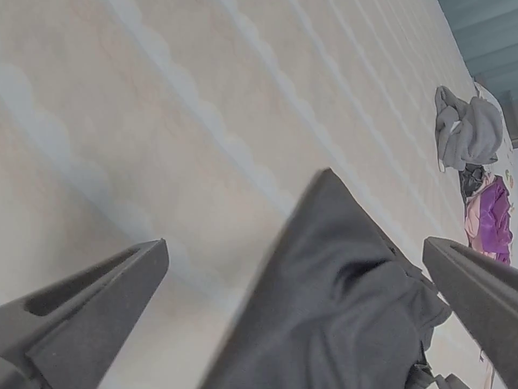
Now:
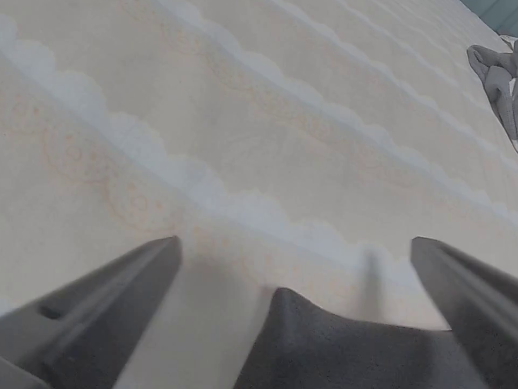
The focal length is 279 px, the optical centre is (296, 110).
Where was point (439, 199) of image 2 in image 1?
[385, 164]
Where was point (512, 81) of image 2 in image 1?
[457, 122]
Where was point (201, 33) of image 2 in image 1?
[311, 37]
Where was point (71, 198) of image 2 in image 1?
[267, 104]
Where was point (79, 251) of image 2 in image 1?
[268, 126]
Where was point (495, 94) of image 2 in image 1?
[440, 125]
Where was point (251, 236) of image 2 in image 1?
[318, 142]
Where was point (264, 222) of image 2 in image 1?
[323, 138]
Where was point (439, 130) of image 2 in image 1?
[397, 131]
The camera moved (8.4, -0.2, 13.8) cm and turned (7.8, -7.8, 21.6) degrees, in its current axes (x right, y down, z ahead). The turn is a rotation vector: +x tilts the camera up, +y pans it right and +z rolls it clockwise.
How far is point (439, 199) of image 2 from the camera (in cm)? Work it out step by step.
Same point in image 1: (385, 164)
Lens distortion: too large to triangulate
Depth ≈ 16.5 cm
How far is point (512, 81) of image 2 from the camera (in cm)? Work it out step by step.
Same point in image 1: (457, 122)
Lens distortion: too large to triangulate
Depth ≈ 35.2 cm
